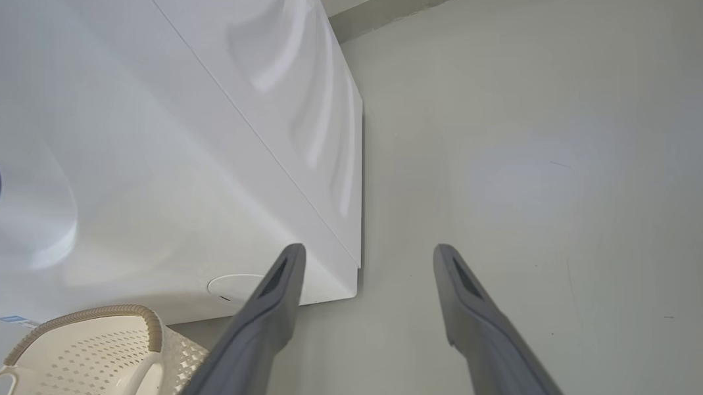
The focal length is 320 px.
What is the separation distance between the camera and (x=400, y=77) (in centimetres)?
66.2

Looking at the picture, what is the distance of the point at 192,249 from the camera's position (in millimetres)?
301

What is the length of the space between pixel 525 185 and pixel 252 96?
0.34 metres

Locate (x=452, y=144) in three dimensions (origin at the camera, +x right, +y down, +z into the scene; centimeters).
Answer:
(15.7, -8.2, 49.4)

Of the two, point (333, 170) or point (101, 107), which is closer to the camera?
point (101, 107)

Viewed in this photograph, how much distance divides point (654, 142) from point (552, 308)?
0.24 meters

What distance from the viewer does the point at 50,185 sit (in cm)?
25.3

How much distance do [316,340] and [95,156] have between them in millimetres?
302

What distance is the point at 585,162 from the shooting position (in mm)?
385

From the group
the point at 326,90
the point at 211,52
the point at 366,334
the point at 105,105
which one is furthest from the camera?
the point at 326,90

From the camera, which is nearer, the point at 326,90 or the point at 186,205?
the point at 186,205

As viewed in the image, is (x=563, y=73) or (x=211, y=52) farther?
(x=563, y=73)

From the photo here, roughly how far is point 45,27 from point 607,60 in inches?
24.78

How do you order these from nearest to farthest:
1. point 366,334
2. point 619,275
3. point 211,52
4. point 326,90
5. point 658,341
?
point 211,52 < point 658,341 < point 619,275 < point 366,334 < point 326,90

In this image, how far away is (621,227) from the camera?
323mm

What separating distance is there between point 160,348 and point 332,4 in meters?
0.85

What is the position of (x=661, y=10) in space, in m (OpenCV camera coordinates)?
(0.496, -0.299, 0.476)

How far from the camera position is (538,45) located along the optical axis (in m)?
0.55

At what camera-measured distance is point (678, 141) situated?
349mm

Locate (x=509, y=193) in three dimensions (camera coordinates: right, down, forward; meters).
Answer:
(0.201, -0.005, 0.403)

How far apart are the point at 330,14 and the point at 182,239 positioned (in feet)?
2.39

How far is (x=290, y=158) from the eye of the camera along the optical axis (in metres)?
0.30

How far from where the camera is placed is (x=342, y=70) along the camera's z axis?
0.54 metres
